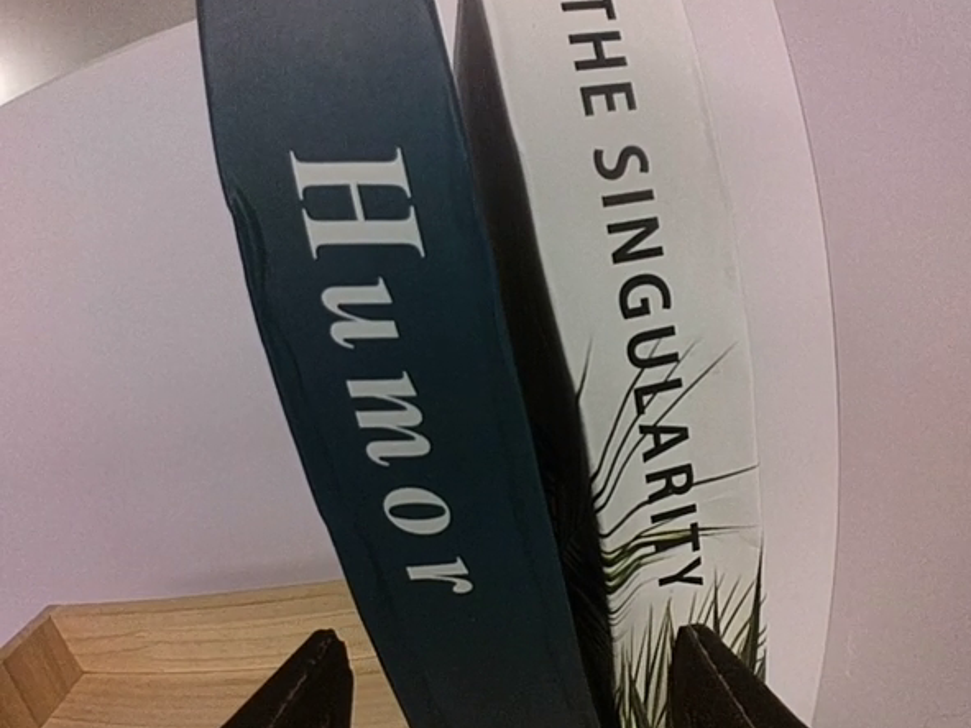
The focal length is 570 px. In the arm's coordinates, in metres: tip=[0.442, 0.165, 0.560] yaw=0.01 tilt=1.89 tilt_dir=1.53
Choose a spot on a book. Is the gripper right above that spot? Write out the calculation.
Book: at (345, 161)
Where the gripper would land: (510, 660)
Error right in the picture ≈ -0.010 m
Error up in the picture ≈ 0.000 m
Picture right, in the arm's axes = (cos(yaw), sin(yaw)) = (cos(0.01), sin(0.01)) = (1.000, 0.010)
Picture up, in the arm's axes = (-sin(yaw), cos(yaw)) = (-0.010, 1.000)
Move = error right * picture right + error up * picture up = -0.010 * (1.000, 0.010) + 0.000 * (-0.010, 1.000) = (-0.010, 0.000) m
New position = tip + move = (0.442, 0.165) + (-0.010, 0.000) = (0.432, 0.165) m
Distance to move = sqrt((-0.010)^2 + 0.000^2) = 0.010 m
Lined up (within 0.02 m)? 0.010 < 0.02, so yes
